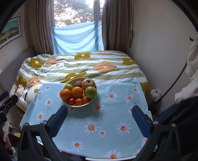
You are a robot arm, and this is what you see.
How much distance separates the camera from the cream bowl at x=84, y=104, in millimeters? approx. 321 millimeters
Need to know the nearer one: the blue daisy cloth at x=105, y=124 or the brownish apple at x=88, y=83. the blue daisy cloth
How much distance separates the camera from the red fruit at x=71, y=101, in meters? approx. 0.329 meters
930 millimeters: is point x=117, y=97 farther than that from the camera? no
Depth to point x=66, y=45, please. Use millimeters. approx. 1397 millimeters
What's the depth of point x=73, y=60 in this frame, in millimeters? approx. 1061 millimeters
